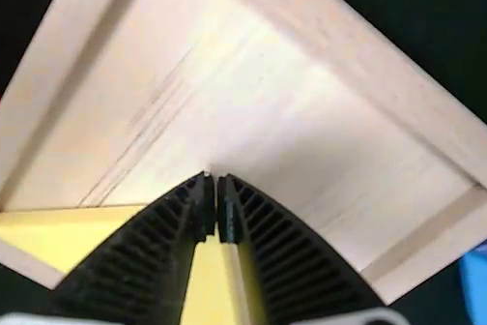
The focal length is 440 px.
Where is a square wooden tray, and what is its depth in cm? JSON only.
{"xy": [188, 51], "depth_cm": 11.1}
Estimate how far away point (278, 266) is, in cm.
9.3
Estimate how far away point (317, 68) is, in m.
0.112
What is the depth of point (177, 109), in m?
0.119
